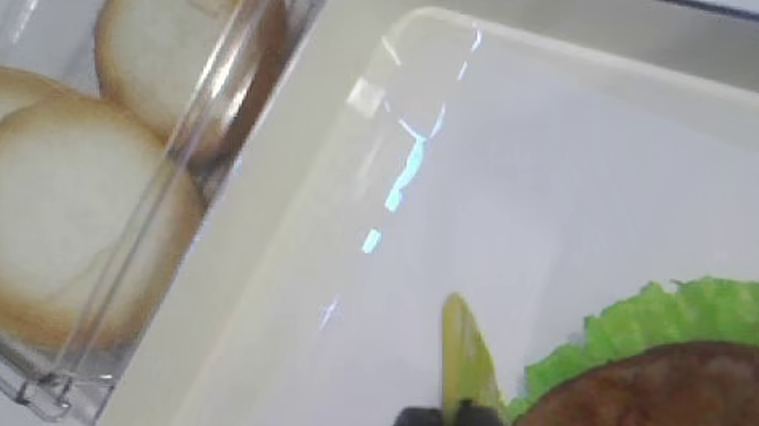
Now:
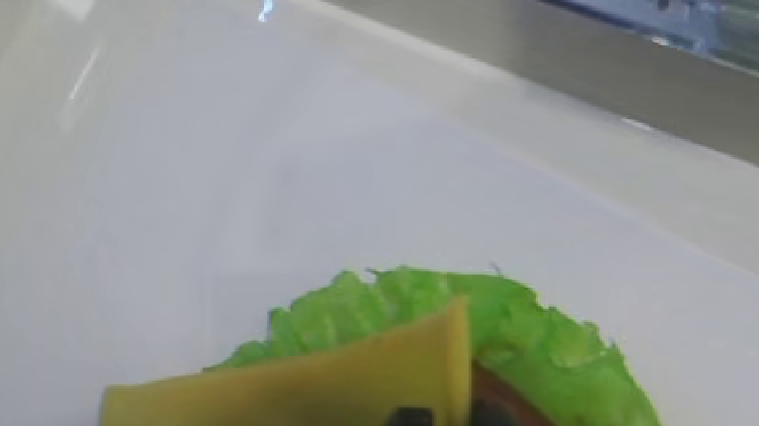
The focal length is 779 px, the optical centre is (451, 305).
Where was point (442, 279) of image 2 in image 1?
[744, 287]
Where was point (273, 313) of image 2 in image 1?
[586, 319]
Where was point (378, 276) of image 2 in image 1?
[681, 286]
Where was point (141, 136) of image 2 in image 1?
[450, 178]
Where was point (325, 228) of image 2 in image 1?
[616, 248]
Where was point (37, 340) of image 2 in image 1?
[373, 348]
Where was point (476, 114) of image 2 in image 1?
[757, 140]
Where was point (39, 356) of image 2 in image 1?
[375, 361]
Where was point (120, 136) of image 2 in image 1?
[433, 179]
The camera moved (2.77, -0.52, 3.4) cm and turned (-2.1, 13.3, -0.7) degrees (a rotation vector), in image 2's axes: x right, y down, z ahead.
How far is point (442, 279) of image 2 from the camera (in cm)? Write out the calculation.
Same point in image 1: (744, 287)
Lens distortion: small
With the camera's turn undone = (744, 287) rotated by (2.1, -13.3, 0.7) degrees = (552, 262)
Shift in x = 552 − 442 = 110 px
Pixels from centre = 552 − 451 = 101 px
Depth = (focal length × move right − pixels from centre × move ahead) ÷ shift = (779 × 2.77 − 101 × 3.4) ÷ 110 = (2157.83 − 343.4) ÷ 110 = 1814.43 ÷ 110 = 16.5 cm
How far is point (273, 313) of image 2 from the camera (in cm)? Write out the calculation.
Same point in image 1: (586, 319)
Lens distortion: small
With the camera's turn undone = (586, 319) rotated by (2.1, -13.3, 0.7) degrees = (404, 291)
Shift in x = 404 − 273 = 131 px
Pixels from centre = 404 − 451 = -47 px
Depth = (focal length × move right − pixels from centre × move ahead) ÷ shift = (779 × 2.77 − (-47) × 3.4) ÷ 131 = (2157.83 − (-159.8)) ÷ 131 = 2317.63 ÷ 131 = 17.7 cm
